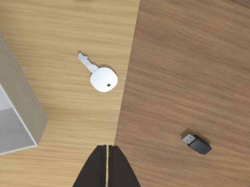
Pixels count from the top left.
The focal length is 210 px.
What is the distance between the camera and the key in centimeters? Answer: Approx. 21.4 centimetres.
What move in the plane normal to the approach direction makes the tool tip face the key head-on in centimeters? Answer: Left 0.9 centimetres and up 2.3 centimetres.
